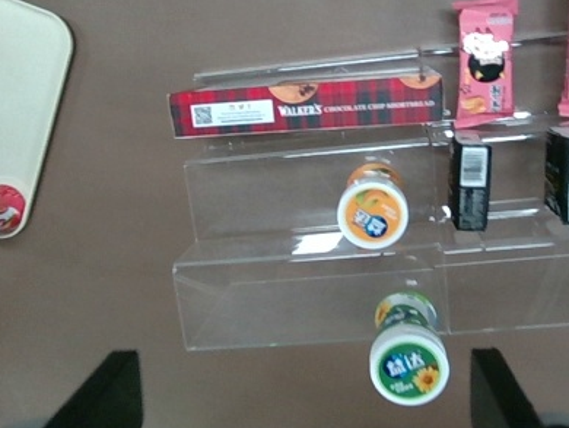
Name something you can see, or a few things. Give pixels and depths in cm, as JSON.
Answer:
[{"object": "green-lidded cup", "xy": [407, 362], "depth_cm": 39.4}]

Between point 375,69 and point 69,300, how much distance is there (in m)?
0.446

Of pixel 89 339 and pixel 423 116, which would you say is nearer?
pixel 423 116

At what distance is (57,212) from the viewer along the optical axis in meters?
0.674

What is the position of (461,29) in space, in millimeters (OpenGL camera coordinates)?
(160, 166, -483)

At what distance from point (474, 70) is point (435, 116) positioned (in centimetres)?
6.9

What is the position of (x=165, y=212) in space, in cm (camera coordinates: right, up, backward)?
(-13.2, 0.3, -65.1)

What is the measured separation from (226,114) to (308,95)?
0.243 feet

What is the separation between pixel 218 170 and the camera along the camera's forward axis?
2.040 feet

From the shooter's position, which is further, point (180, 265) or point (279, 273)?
point (279, 273)

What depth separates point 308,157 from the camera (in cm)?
59.5

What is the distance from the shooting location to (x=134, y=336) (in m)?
0.699

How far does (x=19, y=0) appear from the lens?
2.011ft

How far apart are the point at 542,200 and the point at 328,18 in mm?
279

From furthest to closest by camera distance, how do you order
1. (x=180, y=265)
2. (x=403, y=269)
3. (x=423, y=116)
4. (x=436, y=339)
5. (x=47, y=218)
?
(x=47, y=218)
(x=403, y=269)
(x=180, y=265)
(x=423, y=116)
(x=436, y=339)

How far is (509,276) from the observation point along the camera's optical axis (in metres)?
0.597

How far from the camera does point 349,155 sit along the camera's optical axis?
586mm

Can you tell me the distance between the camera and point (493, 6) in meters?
0.476
